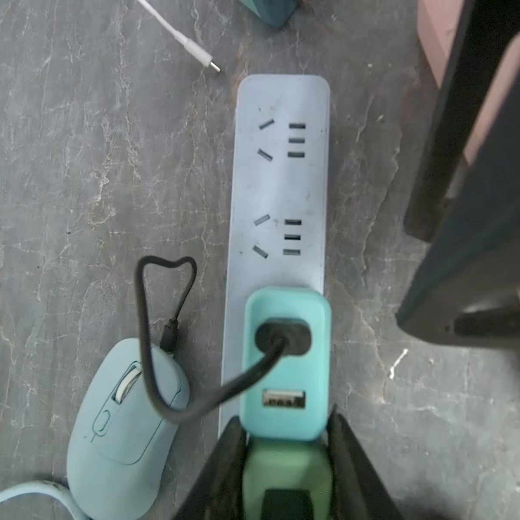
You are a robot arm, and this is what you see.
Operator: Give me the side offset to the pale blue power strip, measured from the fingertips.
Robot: Left by 0.3 cm
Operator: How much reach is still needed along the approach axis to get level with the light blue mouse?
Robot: 3.9 cm
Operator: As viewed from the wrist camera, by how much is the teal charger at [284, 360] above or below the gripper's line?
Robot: Up by 3.3 cm
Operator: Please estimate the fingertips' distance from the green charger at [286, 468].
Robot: 2.6 cm
